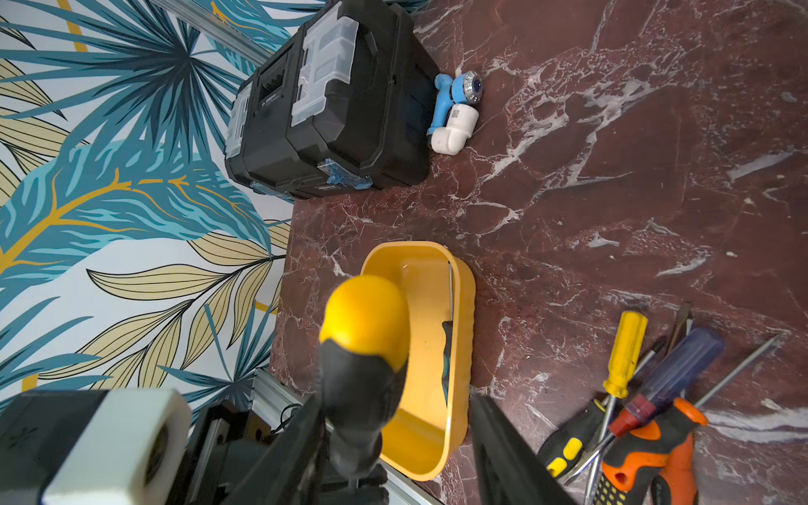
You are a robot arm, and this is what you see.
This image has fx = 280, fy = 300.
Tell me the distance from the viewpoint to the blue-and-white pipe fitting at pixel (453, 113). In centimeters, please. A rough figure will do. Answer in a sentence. Relative to the camera, the blue-and-white pipe fitting at pixel (453, 113) sits at a depth of 38 cm.
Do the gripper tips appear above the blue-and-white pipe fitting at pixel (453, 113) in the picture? No.
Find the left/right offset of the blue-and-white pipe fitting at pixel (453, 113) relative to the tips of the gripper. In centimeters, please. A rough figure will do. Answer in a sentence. The off-center distance of the blue-and-white pipe fitting at pixel (453, 113) from the gripper centerline is 7 cm to the right.
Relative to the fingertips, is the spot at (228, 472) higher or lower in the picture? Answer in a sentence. In the picture, the spot at (228, 472) appears lower than the fingertips.
